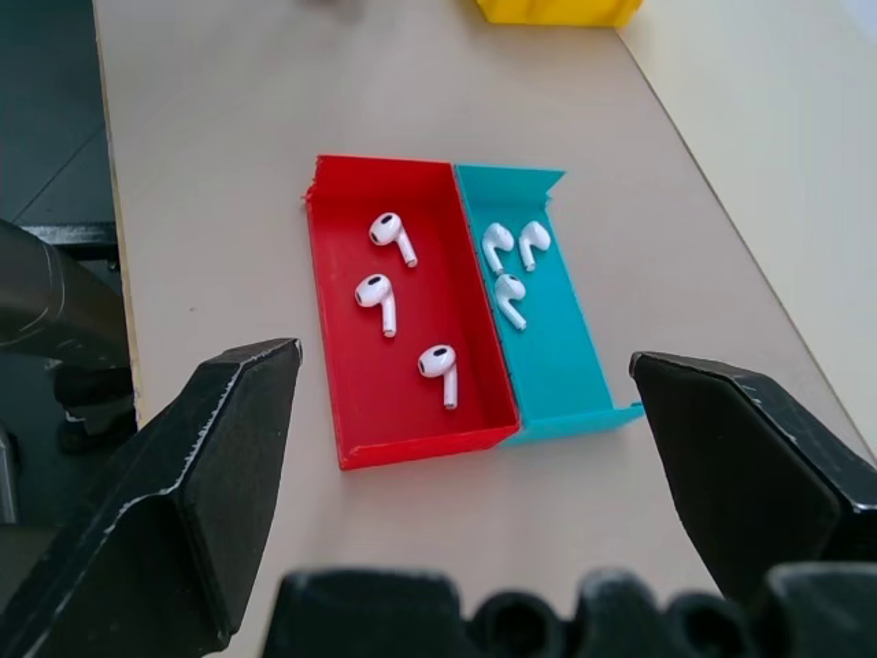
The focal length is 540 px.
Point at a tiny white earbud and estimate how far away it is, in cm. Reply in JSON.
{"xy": [535, 236], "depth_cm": 31.3}
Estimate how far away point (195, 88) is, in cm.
30.0
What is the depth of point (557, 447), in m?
0.26
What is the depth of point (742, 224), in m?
0.39
